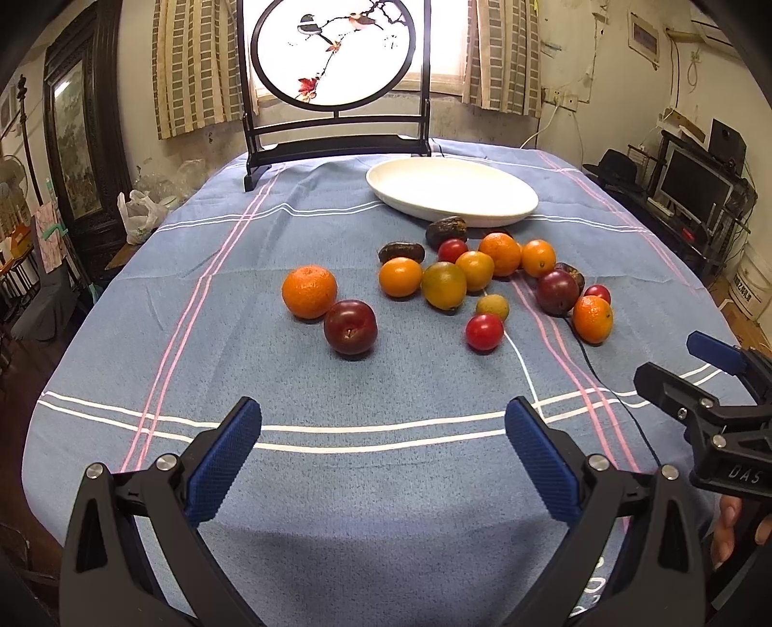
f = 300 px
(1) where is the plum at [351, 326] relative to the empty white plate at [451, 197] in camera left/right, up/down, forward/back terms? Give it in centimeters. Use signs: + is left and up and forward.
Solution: (+12.4, -18.3, -21.0)
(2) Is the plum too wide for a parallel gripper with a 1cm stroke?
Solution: yes
